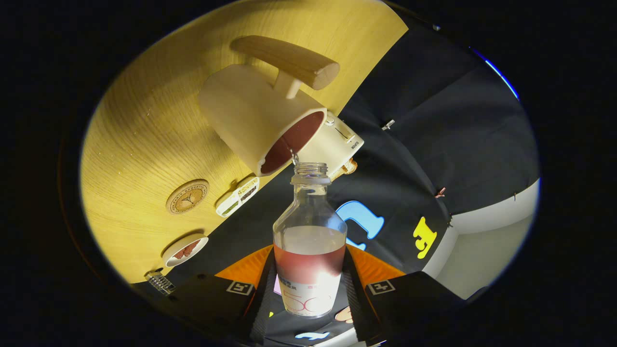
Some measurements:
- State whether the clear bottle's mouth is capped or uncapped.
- The bottle's mouth is uncapped.
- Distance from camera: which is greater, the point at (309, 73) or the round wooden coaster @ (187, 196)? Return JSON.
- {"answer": "round wooden coaster @ (187, 196)"}
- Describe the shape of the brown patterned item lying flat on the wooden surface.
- It is round, like a flat disc.
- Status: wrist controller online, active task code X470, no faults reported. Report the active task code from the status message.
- X470
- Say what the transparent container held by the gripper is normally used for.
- Holding liquids such as drinks
